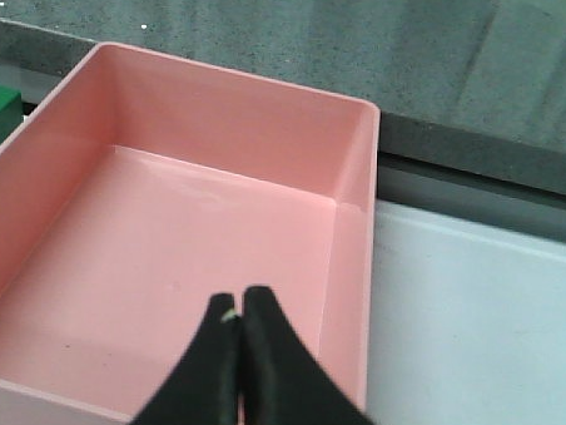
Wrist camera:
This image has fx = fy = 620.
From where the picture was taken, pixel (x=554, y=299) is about five hundred twenty-one millimetres away.
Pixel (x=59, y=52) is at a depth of five hundred sixteen millimetres.
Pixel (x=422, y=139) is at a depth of five hundred twenty-three millimetres.
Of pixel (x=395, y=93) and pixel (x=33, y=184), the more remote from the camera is pixel (x=395, y=93).
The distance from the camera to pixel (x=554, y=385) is four hundred fifty-four millimetres.
